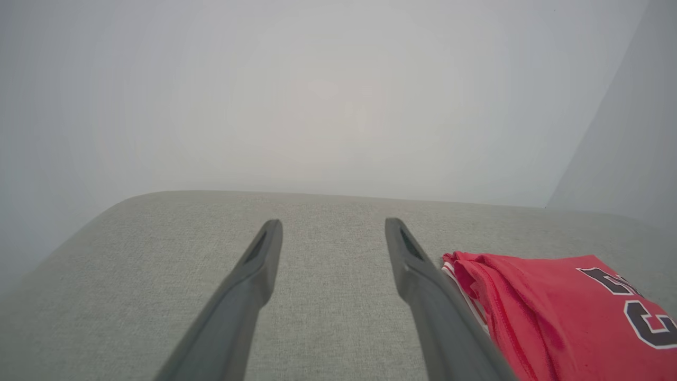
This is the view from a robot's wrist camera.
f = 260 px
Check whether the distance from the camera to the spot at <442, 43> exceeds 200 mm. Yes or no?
yes
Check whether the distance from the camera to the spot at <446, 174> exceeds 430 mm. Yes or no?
yes
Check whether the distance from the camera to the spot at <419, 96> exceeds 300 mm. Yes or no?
yes
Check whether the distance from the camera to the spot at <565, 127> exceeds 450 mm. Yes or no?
yes
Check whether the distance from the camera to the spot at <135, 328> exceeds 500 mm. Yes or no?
no
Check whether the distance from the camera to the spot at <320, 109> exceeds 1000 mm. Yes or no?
no
